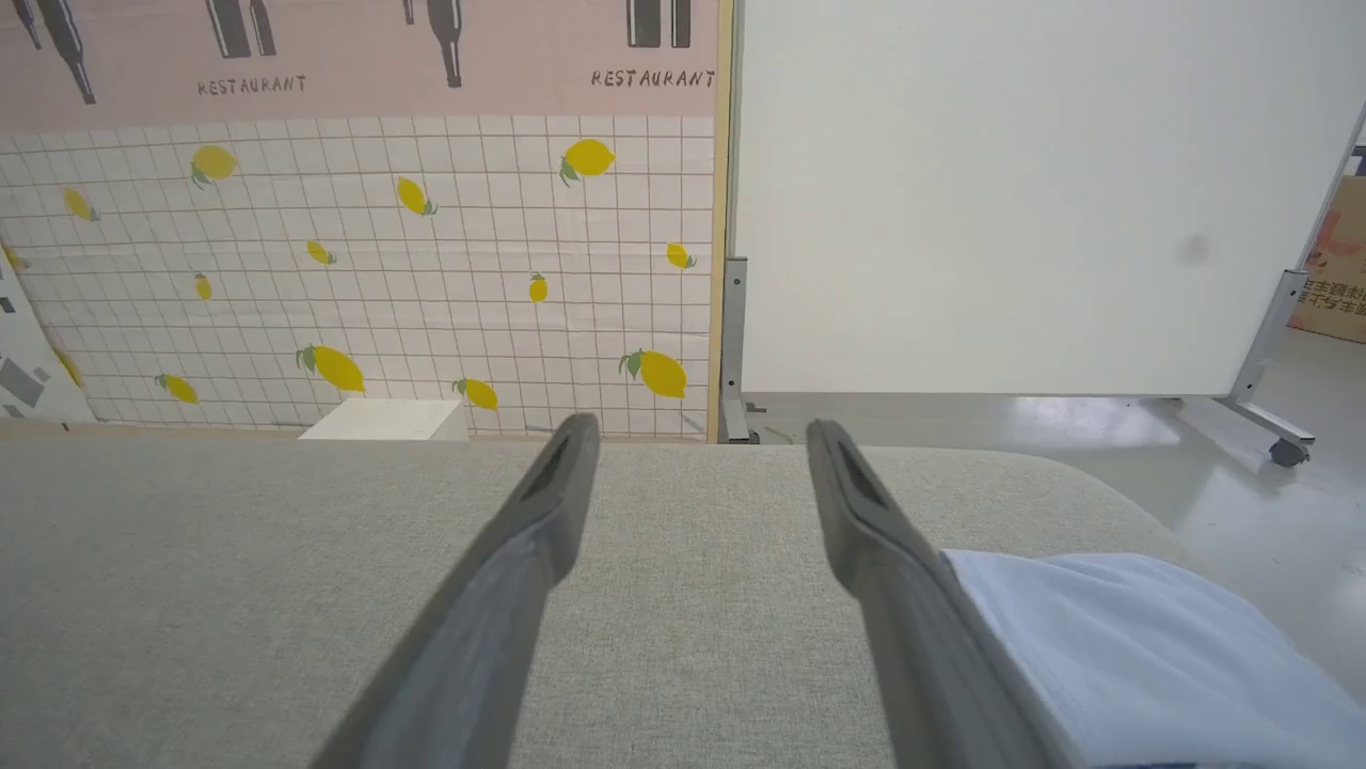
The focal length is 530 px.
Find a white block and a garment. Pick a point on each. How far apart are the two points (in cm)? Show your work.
White block: pixel (367, 418), depth ≈ 92.9 cm
Garment: pixel (1174, 681), depth ≈ 18.9 cm
Gap in the image plane ≈ 74.7 cm
Depth gap = 92.9 - 18.9 = 74.0 cm
Straight-line distance = √(gap in the image plane² + depth gap²) = √(74.7² + 74.0²) = 105.1 cm
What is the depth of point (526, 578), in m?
0.075
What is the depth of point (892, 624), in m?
0.069
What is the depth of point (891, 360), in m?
1.130
